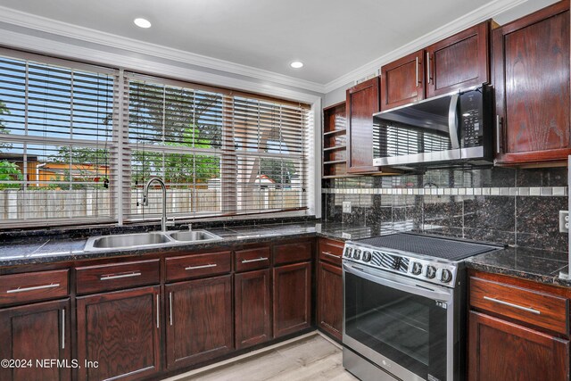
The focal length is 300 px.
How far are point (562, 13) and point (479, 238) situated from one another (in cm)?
134

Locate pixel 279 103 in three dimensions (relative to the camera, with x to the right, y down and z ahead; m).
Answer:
(-0.06, -0.95, 3.22)

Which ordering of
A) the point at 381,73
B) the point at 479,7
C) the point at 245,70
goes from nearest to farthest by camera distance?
1. the point at 479,7
2. the point at 381,73
3. the point at 245,70

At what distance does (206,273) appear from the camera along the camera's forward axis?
2094 mm

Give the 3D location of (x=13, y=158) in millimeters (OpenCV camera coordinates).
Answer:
(-1928, -228, 2098)

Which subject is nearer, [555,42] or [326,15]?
[555,42]

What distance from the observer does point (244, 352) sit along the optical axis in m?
2.29

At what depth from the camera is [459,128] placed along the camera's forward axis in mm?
1770

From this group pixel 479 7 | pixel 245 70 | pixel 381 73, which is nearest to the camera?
pixel 479 7

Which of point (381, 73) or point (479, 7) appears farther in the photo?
point (381, 73)

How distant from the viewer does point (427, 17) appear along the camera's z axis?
2.07 meters

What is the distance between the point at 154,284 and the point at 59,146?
52.0 inches

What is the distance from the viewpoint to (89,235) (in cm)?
230

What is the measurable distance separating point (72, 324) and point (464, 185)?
269 centimetres

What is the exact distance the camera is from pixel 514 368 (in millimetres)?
1379

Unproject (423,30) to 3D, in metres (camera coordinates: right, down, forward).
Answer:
(1.05, -1.21, 2.25)

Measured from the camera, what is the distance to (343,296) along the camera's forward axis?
215cm

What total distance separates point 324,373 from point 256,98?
2510mm

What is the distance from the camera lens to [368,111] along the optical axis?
2551 millimetres

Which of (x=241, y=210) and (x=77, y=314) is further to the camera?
(x=241, y=210)

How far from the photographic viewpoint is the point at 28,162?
2146 millimetres

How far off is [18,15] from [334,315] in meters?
3.15

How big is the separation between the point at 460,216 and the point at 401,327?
960 mm
